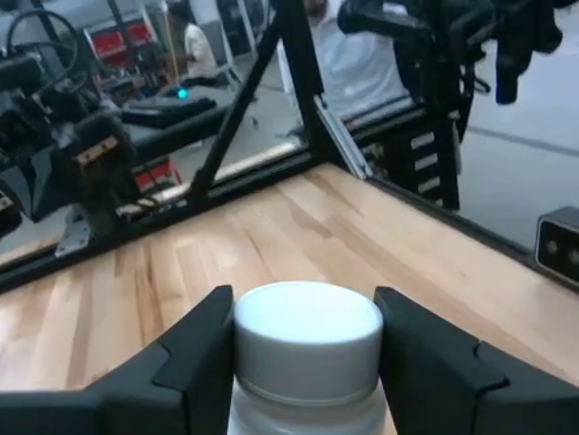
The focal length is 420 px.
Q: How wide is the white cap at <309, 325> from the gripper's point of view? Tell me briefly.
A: Maybe 30 mm.
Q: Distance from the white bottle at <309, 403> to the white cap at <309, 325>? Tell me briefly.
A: Best guess: 15 mm.
